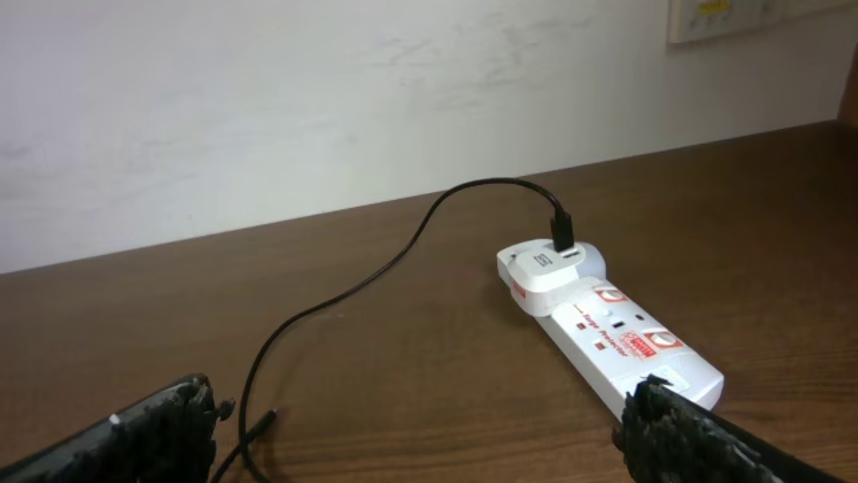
**Given the gripper's current pointing direction, how far ahead of the fingertips is the white adapter? Roughly is fine.**
The white adapter lies ahead of the gripper tips, along the gripper axis, by 0.16 metres.

**How far must I translate sideways so my jaws align with the white adapter? Roughly is fine.**
Relative to the jaws, the side-to-side position of the white adapter is 0.13 metres right.

